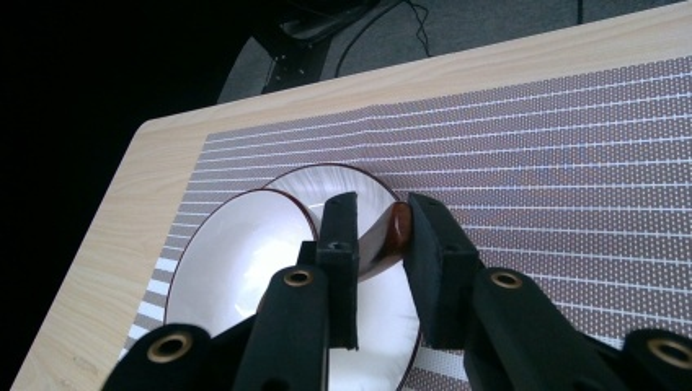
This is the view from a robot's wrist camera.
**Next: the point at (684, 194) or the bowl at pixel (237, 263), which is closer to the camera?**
The point at (684, 194).

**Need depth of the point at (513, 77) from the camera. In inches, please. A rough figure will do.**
Approximately 9in.

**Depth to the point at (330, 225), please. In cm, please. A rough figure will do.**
Approximately 8cm.

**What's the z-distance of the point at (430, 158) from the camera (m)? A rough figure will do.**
Approximately 0.25m.

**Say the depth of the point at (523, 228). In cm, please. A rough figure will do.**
Approximately 20cm.

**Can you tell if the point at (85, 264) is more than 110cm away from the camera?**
No.

